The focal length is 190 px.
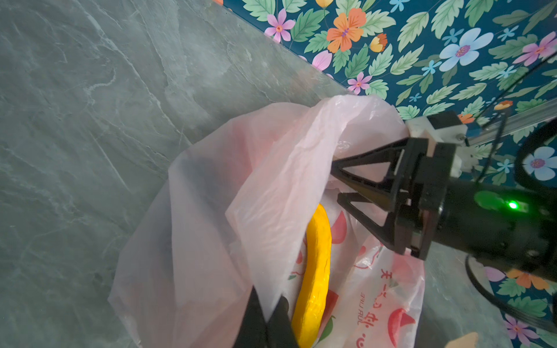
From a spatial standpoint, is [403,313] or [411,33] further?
[411,33]

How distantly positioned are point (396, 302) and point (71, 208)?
1.068 ft

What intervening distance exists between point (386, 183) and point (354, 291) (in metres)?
0.140

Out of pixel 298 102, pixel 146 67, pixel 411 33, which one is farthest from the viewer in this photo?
pixel 411 33

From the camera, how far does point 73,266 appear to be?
0.488 ft

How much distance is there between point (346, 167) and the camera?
216 mm

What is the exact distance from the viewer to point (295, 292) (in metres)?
0.230

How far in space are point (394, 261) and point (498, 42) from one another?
20.50 inches

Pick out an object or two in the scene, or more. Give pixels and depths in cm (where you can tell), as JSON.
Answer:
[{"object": "pink plastic bag", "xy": [211, 211]}, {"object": "yellow banana", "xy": [316, 271], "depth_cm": 23.0}]

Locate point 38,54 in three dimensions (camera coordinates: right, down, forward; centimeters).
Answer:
(-21.7, -10.8, 18.4)

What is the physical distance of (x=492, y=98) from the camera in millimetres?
528

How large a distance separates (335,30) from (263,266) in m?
0.473

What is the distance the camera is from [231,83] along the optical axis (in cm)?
29.3

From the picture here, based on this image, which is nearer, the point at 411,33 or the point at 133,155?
the point at 133,155

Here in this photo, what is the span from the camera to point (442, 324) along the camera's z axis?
353mm

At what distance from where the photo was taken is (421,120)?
0.224 m

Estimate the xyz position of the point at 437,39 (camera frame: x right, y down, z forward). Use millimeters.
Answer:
(361, -272, 412)

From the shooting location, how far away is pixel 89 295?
14.8cm
